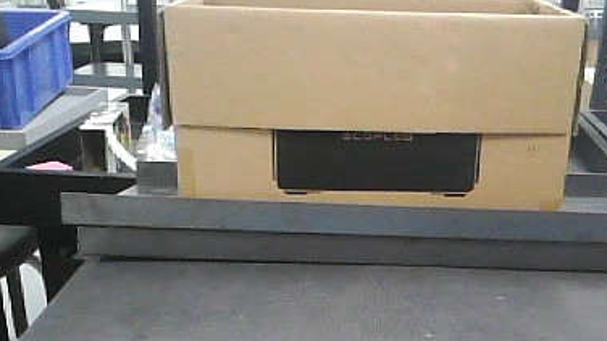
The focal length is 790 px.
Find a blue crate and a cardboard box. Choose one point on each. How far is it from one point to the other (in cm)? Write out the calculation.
Blue crate: pixel (8, 83), depth ~ 136.2 cm
Cardboard box: pixel (393, 99), depth ~ 86.3 cm
Gap in the image plane ~ 65.1 cm
Depth gap = 136.2 - 86.3 = 49.9 cm
Distance = sqrt(gap in the image plane**2 + depth gap**2) = sqrt(65.1**2 + 49.9**2) = 82.0 cm
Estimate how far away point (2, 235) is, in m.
1.561
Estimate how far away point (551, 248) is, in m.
0.921
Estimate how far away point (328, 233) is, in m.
0.903
